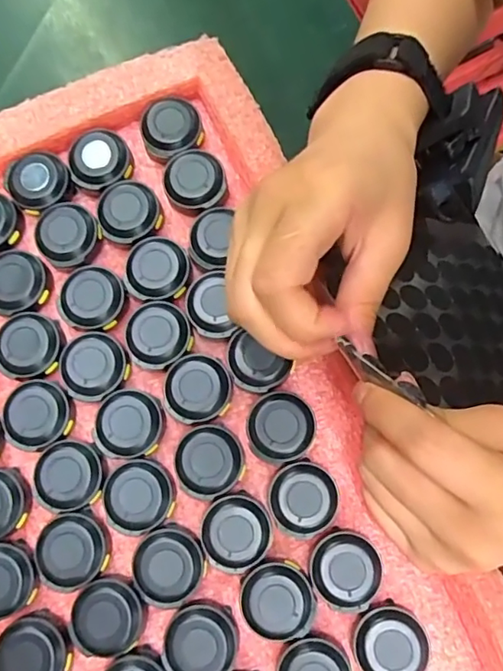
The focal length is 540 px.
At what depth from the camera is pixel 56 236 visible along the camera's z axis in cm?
24.9

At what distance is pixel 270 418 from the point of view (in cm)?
22.9

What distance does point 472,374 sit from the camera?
9.59 inches

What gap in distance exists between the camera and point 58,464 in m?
0.229

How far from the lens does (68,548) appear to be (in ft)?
0.721

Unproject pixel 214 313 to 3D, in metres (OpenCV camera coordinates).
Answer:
(-0.016, -0.010, 0.240)

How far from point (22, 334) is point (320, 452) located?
14.2cm

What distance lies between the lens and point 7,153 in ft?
0.846

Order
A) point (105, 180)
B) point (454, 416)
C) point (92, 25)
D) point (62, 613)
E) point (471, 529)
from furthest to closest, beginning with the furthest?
point (92, 25) → point (105, 180) → point (62, 613) → point (454, 416) → point (471, 529)

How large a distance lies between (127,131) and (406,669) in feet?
0.880

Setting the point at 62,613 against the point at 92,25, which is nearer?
the point at 62,613

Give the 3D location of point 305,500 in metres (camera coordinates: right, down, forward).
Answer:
(0.022, 0.068, 0.223)

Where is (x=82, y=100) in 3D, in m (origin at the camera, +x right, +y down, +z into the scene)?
(-0.081, -0.112, 0.261)

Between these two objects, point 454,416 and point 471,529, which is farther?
point 454,416

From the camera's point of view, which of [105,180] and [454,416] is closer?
[454,416]

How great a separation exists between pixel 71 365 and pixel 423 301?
161 mm

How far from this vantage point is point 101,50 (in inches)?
14.32

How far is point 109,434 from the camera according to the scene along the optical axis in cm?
23.0

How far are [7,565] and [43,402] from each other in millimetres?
68

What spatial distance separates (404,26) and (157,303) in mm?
196

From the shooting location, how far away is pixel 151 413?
0.234m

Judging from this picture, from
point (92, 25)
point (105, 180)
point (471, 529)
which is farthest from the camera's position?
point (92, 25)

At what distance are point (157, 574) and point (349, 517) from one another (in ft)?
0.274
